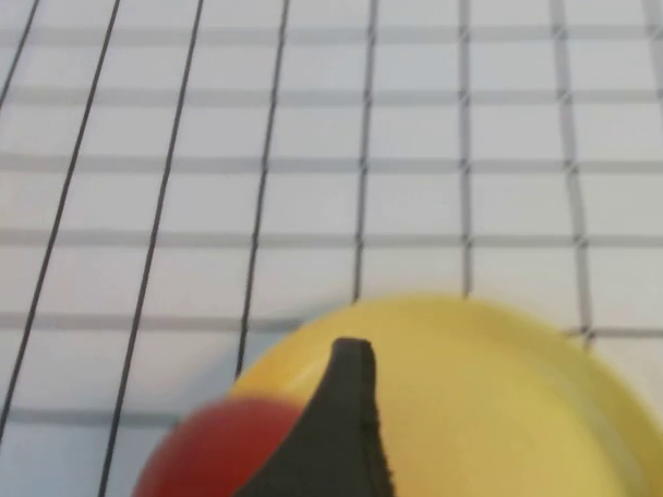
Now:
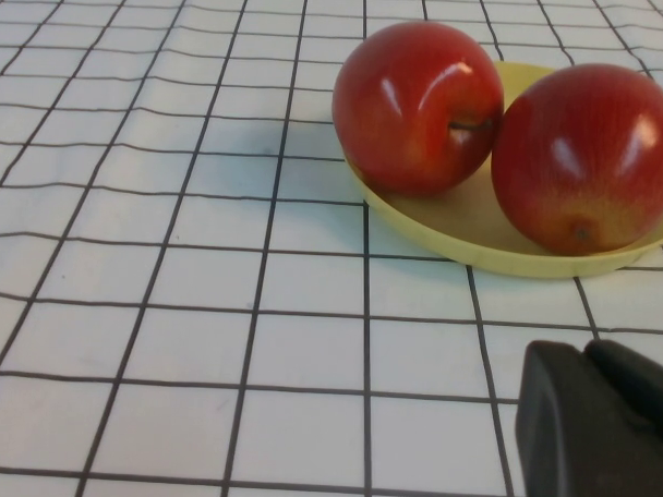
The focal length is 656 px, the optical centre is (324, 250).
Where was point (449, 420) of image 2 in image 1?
out of view
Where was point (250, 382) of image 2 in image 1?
out of view
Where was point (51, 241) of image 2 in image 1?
out of view
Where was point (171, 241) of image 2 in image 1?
out of view
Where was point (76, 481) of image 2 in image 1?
out of view
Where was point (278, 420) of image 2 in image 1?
out of view
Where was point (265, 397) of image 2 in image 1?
out of view
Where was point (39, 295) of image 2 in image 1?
out of view
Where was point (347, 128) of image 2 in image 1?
out of view
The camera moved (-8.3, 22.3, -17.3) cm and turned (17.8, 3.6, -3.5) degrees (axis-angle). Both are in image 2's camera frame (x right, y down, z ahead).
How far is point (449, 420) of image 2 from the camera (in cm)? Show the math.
In image 1: out of view, so can't triangulate
Estimated depth ≈ 25.0 cm
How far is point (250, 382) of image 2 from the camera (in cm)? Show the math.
In image 1: out of view, so can't triangulate
Estimated depth ≈ 26.3 cm
